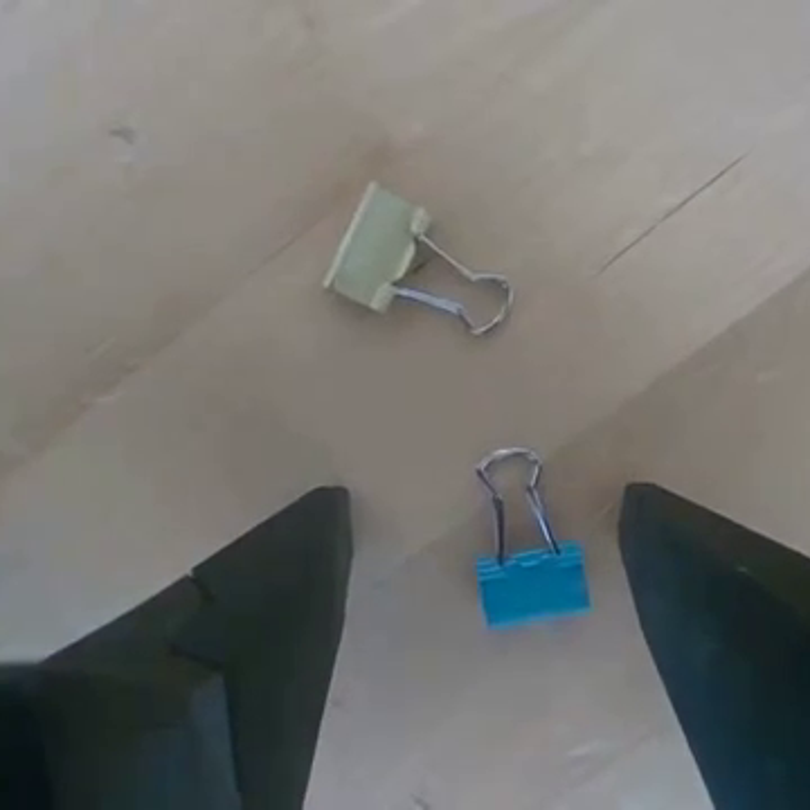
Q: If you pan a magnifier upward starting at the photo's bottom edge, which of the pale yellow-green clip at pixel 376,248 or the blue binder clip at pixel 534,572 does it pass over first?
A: the blue binder clip
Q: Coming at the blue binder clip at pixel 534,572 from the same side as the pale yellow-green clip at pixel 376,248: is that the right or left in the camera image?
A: left
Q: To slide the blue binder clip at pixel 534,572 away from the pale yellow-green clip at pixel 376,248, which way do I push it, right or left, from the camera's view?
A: right
